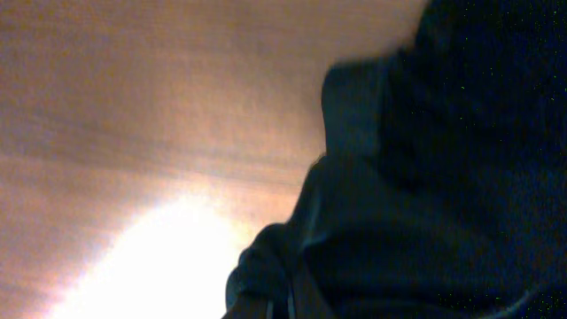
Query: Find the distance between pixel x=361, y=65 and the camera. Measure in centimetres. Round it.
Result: 32 centimetres
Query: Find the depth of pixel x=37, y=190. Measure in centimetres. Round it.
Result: 40 centimetres
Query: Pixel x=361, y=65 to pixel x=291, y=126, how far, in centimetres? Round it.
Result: 10 centimetres
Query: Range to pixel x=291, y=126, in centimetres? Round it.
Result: 34 centimetres
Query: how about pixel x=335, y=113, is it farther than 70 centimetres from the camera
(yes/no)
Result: No
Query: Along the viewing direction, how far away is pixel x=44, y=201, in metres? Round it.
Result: 0.41 metres
